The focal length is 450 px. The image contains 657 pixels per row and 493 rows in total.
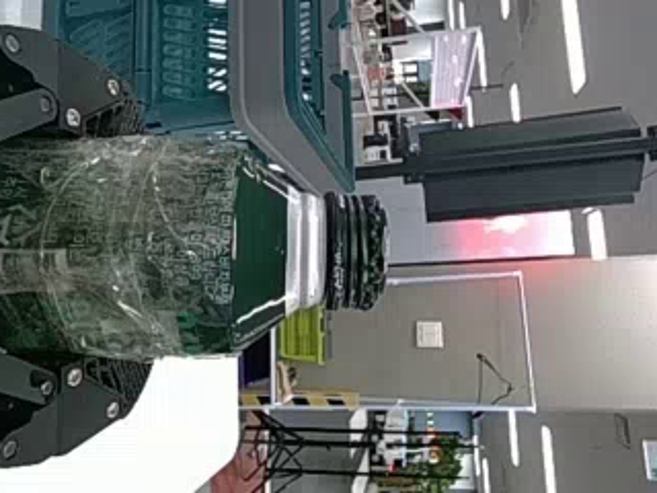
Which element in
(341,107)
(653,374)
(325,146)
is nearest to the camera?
(325,146)

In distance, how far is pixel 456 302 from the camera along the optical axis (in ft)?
7.33

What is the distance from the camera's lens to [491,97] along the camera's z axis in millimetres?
7322

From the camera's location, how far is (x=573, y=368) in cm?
207.5

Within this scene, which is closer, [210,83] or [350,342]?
[210,83]

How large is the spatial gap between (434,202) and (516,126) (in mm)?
395

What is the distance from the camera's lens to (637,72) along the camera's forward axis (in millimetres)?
3161

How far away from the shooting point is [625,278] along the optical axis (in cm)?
209.0

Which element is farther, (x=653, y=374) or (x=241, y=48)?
(x=653, y=374)

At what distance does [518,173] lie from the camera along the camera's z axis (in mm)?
1549

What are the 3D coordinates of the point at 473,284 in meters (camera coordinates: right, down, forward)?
(0.717, 0.189, 2.234)

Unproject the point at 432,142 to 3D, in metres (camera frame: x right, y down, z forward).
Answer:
(0.375, -0.377, 1.629)

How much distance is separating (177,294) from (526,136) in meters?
1.66

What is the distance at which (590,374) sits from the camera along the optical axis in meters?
2.06

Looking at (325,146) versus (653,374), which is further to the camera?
(653,374)

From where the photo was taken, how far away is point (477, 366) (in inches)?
85.46

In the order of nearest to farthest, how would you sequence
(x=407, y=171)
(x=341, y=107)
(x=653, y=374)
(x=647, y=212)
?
1. (x=341, y=107)
2. (x=407, y=171)
3. (x=653, y=374)
4. (x=647, y=212)

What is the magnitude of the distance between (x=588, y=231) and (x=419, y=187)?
217.2cm

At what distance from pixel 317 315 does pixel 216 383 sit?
4.363 feet

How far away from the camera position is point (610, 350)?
6.733 ft

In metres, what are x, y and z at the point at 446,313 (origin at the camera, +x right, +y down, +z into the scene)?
(0.585, 0.332, 2.235)

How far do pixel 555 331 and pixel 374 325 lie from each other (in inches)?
33.45

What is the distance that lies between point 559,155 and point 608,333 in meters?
1.05
